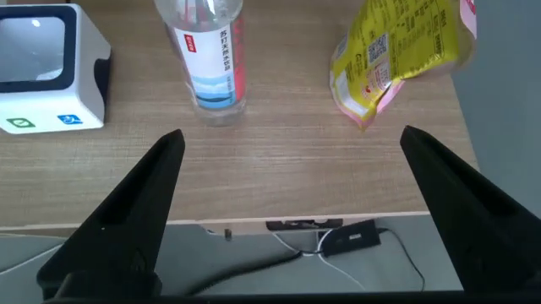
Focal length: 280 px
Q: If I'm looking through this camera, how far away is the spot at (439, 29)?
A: 19.5 centimetres.
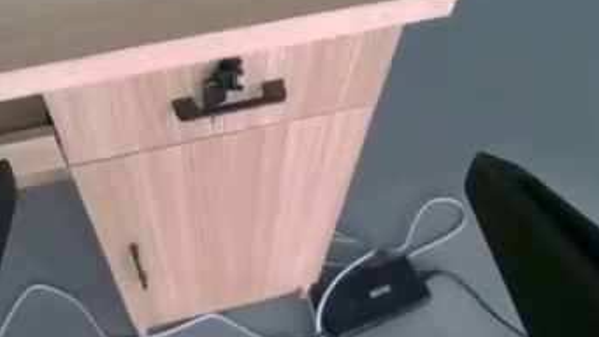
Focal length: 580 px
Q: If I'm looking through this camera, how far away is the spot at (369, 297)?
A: 109.3 centimetres.
